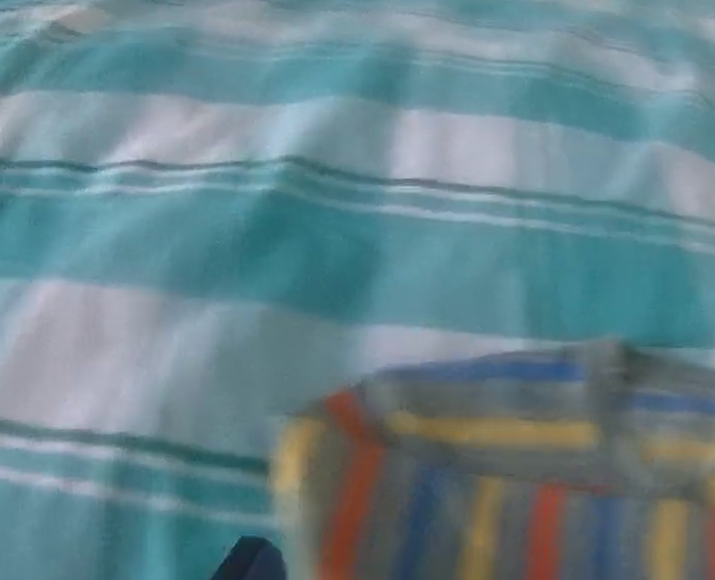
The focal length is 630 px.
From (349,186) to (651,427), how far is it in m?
0.203

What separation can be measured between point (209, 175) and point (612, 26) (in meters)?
0.435

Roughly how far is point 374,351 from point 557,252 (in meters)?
0.116

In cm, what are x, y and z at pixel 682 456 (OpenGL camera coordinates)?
(14.3, -7.3, -24.8)

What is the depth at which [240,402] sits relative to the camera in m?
0.262

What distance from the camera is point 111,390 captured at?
0.858 ft

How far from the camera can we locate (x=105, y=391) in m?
0.261

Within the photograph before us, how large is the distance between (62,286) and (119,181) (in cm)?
8.1

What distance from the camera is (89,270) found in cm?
30.4

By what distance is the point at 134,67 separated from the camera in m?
0.439

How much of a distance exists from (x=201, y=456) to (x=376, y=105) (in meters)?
0.254

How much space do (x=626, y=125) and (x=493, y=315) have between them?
0.691 feet

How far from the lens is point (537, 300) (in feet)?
1.005

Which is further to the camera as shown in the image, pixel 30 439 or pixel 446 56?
pixel 446 56

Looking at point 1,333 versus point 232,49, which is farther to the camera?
point 232,49

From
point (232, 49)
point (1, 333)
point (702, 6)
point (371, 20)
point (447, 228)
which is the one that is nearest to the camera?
point (1, 333)

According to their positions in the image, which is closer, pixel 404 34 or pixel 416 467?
pixel 416 467

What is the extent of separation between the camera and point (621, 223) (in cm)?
34.1

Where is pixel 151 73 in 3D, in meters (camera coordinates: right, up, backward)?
(-0.157, 0.159, -0.433)

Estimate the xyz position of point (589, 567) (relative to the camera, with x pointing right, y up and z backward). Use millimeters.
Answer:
(88, -109, -219)

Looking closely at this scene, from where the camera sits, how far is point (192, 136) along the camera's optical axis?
381mm

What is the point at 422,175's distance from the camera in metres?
0.360

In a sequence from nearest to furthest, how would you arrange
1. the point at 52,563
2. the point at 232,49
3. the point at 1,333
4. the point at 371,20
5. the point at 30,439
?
the point at 52,563
the point at 30,439
the point at 1,333
the point at 232,49
the point at 371,20
